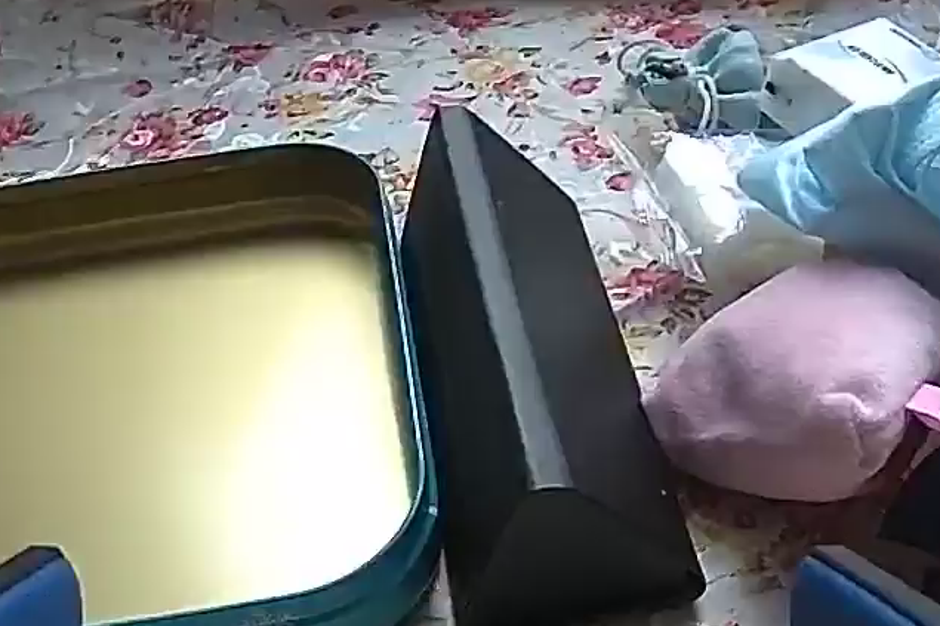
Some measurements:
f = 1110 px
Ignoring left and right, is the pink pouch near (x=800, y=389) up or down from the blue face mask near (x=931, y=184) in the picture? down
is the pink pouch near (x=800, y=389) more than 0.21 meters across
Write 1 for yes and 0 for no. 0
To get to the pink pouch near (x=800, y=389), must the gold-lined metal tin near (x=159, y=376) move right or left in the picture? right
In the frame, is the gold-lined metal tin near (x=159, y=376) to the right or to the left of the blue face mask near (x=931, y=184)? left
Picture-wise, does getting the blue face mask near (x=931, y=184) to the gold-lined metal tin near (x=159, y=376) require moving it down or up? down
